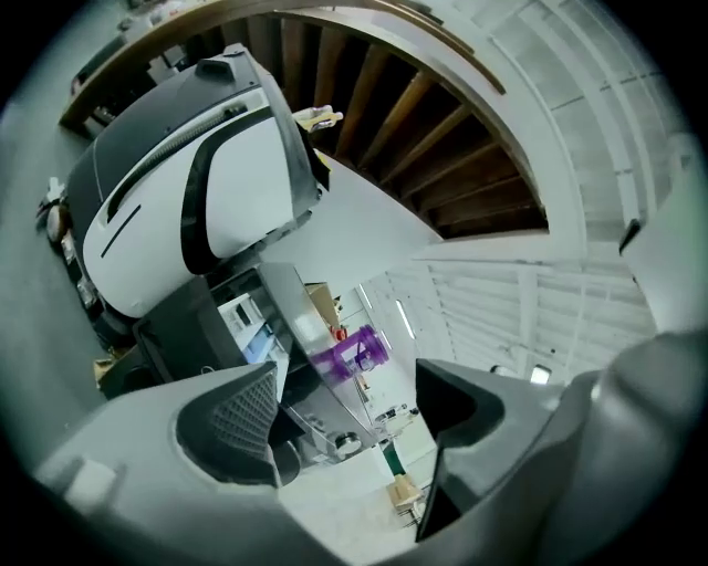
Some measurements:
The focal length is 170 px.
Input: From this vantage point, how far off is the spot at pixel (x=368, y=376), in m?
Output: ~6.146 m
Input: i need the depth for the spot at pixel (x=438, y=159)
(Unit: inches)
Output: ~40.9 in
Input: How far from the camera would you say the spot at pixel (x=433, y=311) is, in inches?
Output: ~127.3 in
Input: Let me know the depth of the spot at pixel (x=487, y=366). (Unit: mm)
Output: ~2280 mm
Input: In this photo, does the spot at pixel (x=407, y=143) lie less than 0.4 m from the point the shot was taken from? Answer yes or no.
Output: no
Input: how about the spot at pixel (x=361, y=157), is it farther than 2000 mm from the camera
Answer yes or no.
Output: no
